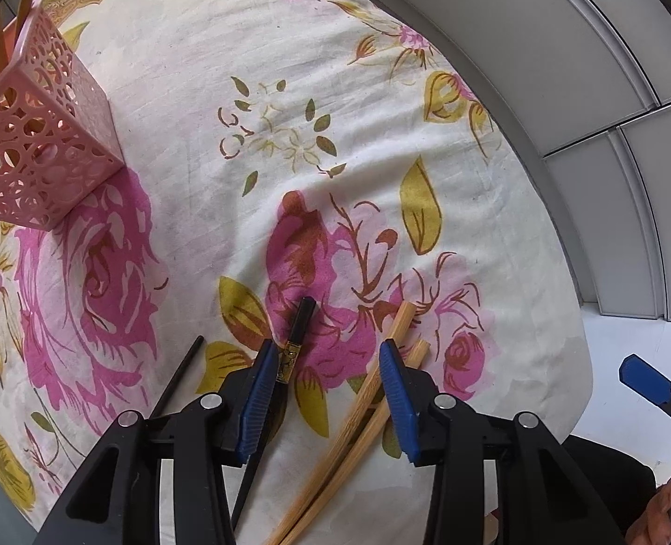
Camera-to-point at (246, 338) range? [meters] Number only. 0.127
What is the range offset of the point at (276, 313) behind the point at (157, 438)? [meters] Number only. 0.069
Checking: how far is the point at (479, 396) from my camera right now? [meters] Number only. 0.148
Say how much deeper the point at (491, 328) sits than the point at (165, 396). [meters] Number only. 0.033
How far away does the point at (540, 102) sit from the point where this was shot? [meters] Number only. 0.371
